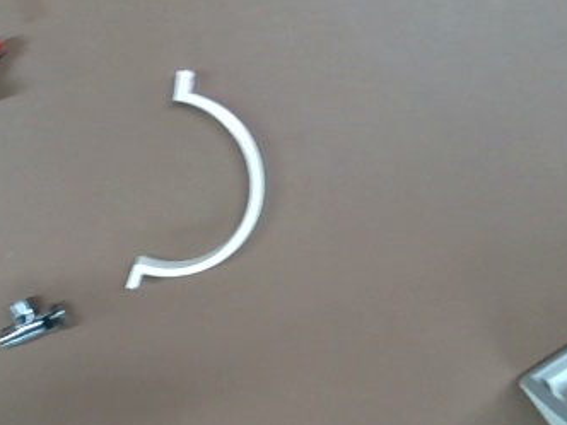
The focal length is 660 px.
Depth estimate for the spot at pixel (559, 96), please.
I'd say 58.5 cm.
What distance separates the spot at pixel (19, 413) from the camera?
About 59.9 cm.
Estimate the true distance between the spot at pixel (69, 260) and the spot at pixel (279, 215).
About 19.4 cm apart.
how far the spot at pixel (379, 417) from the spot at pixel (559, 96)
It's about 32.1 cm.
